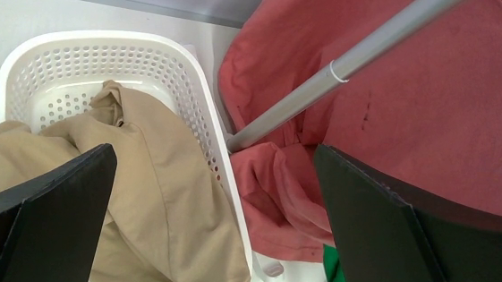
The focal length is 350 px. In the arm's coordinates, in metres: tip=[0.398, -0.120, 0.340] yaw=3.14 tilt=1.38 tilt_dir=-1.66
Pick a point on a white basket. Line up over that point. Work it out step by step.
White basket: pixel (95, 40)
Spot straight below the gripper: (117, 243)
Gap right in the picture ≈ -0.067 m
Gap up in the picture ≈ 0.224 m
Picture right, in the arm's axes = (cos(yaw), sin(yaw)) = (cos(3.14), sin(3.14)) = (-1.000, 0.002)
Picture up, in the arm's axes = (-sin(yaw), cos(yaw)) = (-0.002, -1.000)
Move = gap right · picture right + gap up · picture up = -0.067 · (-1.000, 0.002) + 0.224 · (-0.002, -1.000) = (0.067, -0.224) m
Goal = tip + move = (0.398, -0.120) + (0.067, -0.224) = (0.465, -0.344) m
Distance to move = √(0.067² + (-0.224)²) = 0.234 m
Lined up already (within 0.02 m)? 0.234 ≥ 0.02, so no
